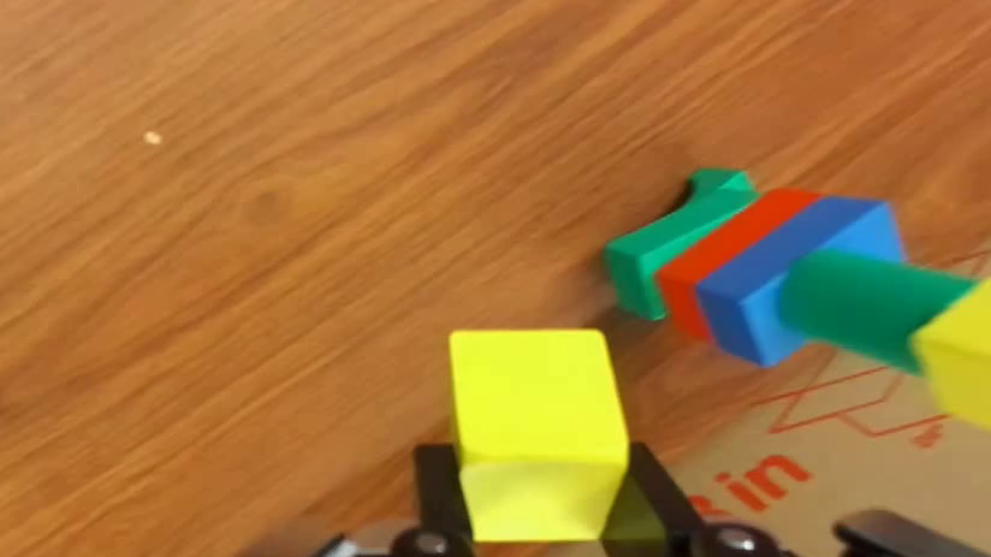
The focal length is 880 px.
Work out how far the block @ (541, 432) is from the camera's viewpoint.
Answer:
0.165 m
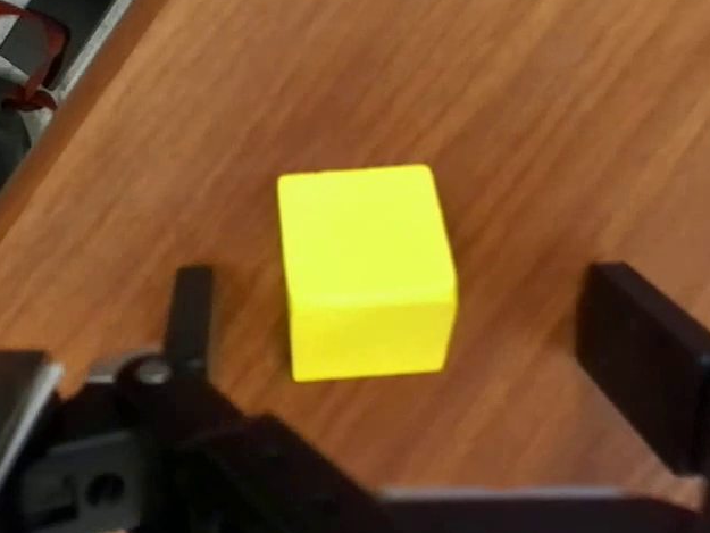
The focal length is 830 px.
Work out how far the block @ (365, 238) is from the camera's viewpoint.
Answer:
0.150 m
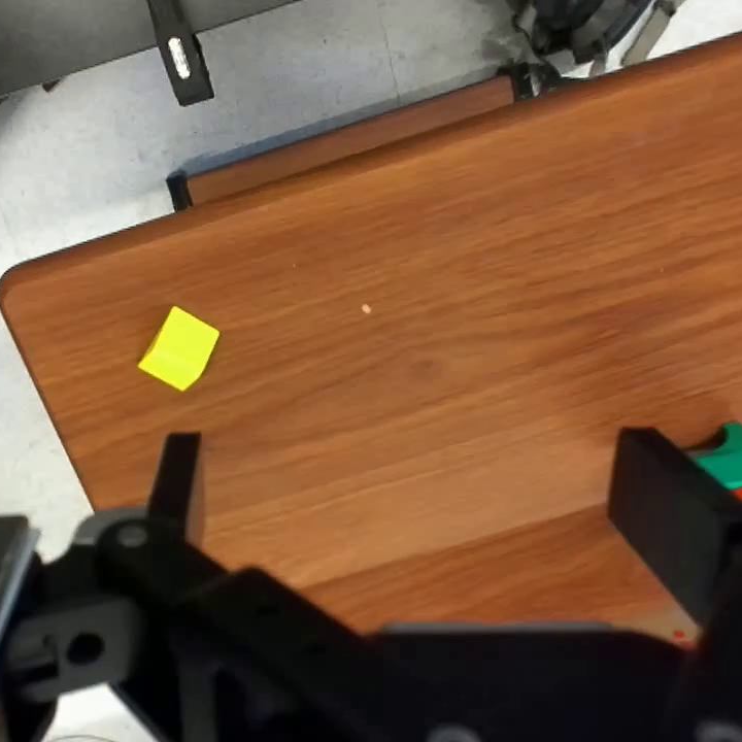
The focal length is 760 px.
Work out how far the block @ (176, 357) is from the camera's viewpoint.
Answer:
0.421 m
